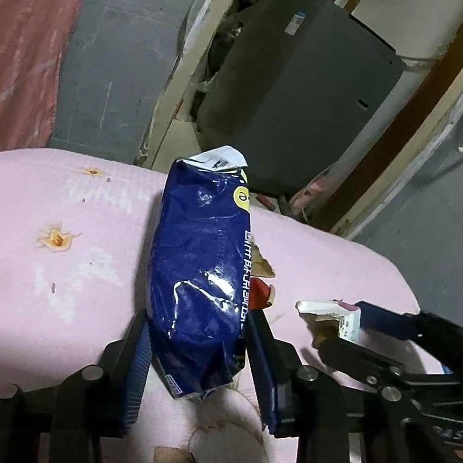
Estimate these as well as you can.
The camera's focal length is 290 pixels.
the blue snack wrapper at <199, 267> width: 4.2 cm
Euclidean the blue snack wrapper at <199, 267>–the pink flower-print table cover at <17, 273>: 8.0 cm
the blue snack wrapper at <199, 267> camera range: 11.9 cm
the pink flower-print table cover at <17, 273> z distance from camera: 11.0 cm
